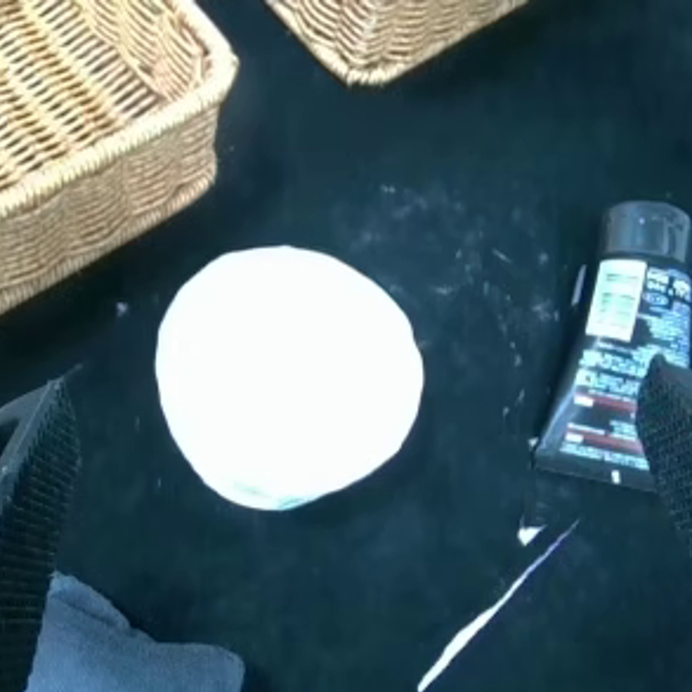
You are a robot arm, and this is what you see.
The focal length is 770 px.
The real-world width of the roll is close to 105 mm.
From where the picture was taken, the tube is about 338 mm away.
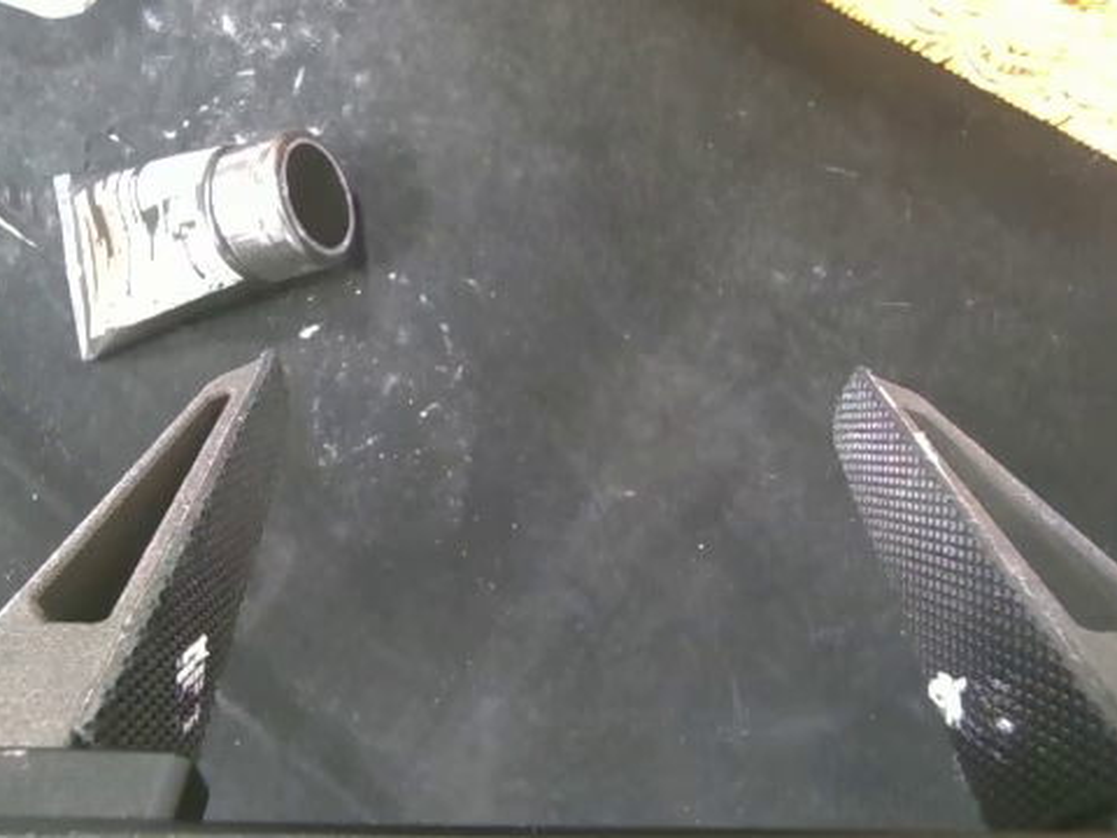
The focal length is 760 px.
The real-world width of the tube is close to 50 mm.
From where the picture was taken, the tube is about 254 mm away.
